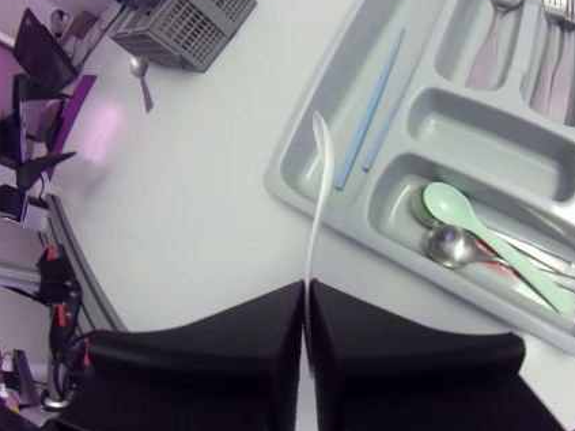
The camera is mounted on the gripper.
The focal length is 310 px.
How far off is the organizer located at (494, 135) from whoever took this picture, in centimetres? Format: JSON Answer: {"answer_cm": 17.6}
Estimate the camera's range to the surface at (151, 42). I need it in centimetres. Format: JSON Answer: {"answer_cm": 33.9}
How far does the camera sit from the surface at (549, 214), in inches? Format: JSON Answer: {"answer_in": 5.1}
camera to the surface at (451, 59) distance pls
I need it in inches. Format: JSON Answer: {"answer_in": 8.0}
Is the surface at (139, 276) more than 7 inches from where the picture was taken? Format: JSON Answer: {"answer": true}
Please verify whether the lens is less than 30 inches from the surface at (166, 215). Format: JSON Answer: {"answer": true}
